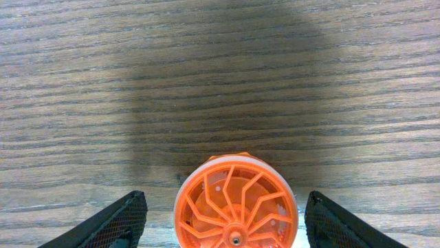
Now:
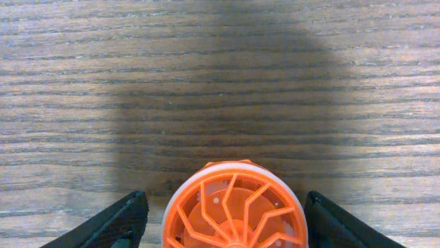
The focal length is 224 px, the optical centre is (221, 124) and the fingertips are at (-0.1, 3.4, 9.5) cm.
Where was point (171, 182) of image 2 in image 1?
[179, 175]
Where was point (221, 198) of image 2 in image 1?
[221, 186]
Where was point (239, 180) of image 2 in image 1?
[237, 170]
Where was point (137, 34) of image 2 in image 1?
[142, 46]
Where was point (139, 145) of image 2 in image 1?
[150, 144]
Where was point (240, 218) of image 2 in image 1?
[238, 202]
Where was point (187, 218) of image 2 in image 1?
[194, 204]
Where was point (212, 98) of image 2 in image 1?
[212, 99]
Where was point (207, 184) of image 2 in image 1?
[209, 175]
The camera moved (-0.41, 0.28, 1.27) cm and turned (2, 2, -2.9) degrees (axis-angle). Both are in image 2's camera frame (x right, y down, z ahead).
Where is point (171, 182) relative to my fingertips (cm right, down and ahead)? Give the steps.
In image 1: (179, 175)
Lens distortion: small
Without the rotation = (179, 175) rotated by (-2, -2, 2.9) degrees = (168, 181)
Parallax in x = 168 - 171 = -3 px, too small to triangulate
Depth ≈ 10.2 cm
Right of the camera = (x - centre x) × depth / focal length = (171 - 221) × 10.2 / 224 = -2.3 cm
Down from the camera = (y - centre y) × depth / focal length = (182 - 124) × 10.2 / 224 = 2.6 cm
Offset = (right, down, depth) - fingertips = (-2.3, 2.6, 10.2) - (-0.1, 3.4, 9.5) = (-2.2, -0.8, 0.7) cm
Between the fingers? maybe
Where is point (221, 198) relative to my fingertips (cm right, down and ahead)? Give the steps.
In image 1: (221, 186)
Lens distortion: small, but the shift is too small to rely on once the turn is undone
Depth ≈ 7.7 cm
Right of the camera = (x - centre x) × depth / focal length = (221 - 221) × 7.7 / 224 = 0.0 cm
Down from the camera = (y - centre y) × depth / focal length = (198 - 124) × 7.7 / 224 = 2.5 cm
Offset = (right, down, depth) - fingertips = (0.0, 2.5, 7.7) - (-0.1, 3.4, 9.5) = (0.1, -0.9, -1.8) cm
Between the fingers? maybe
